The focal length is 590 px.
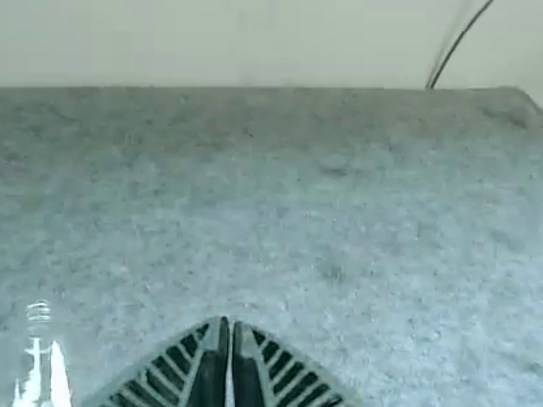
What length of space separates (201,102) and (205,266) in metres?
0.186

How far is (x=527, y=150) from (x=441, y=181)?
113 millimetres

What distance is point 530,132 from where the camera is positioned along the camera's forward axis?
50.6cm

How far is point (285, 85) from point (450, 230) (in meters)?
0.204

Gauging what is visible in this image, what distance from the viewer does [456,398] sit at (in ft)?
0.850

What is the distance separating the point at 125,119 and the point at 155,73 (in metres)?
0.061

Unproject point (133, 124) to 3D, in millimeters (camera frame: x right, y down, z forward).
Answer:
(-95, -54, 408)

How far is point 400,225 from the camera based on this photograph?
0.362 m

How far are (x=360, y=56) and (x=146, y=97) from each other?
18.9 cm

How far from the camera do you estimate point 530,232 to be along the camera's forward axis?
1.243 ft

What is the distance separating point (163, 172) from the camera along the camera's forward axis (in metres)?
0.366

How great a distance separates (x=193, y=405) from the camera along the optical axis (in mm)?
106

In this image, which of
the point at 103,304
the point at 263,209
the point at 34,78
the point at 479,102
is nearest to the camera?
the point at 103,304

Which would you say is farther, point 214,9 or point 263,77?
point 263,77

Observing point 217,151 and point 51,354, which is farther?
point 217,151

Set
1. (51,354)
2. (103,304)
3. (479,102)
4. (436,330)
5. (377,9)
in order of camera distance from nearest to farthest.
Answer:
(51,354), (103,304), (436,330), (377,9), (479,102)

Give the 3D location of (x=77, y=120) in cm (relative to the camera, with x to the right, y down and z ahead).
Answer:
(-13.1, -5.6, 39.9)

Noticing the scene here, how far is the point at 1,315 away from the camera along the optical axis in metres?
0.256

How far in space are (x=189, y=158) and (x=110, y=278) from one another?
0.122 meters

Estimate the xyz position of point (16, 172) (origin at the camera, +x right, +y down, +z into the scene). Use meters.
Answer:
(-0.147, -0.018, 0.342)

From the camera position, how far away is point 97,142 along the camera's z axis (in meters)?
0.382

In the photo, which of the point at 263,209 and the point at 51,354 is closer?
the point at 51,354

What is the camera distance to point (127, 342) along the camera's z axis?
0.255 m
